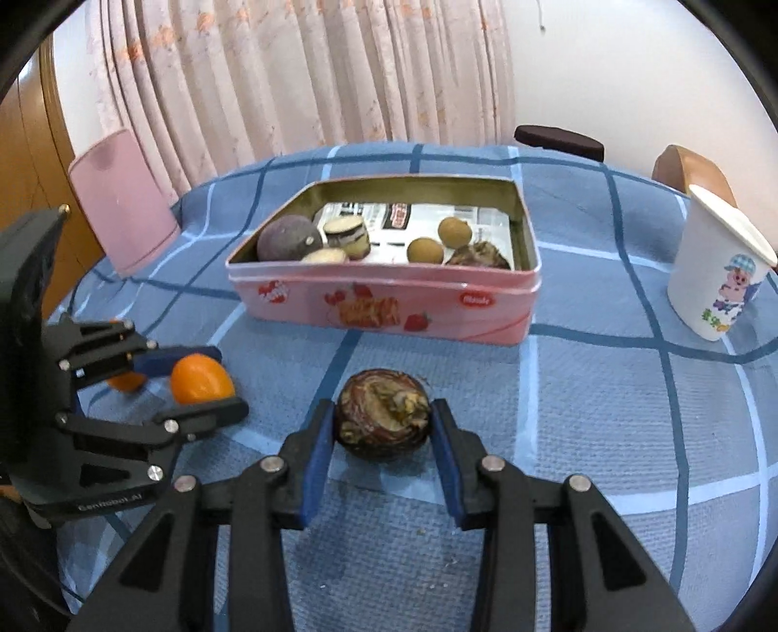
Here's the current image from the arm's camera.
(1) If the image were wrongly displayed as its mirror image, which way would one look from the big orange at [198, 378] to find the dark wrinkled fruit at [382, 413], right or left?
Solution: left
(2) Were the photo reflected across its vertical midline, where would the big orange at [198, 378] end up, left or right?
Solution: right
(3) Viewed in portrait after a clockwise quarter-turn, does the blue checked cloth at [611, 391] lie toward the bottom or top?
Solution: bottom
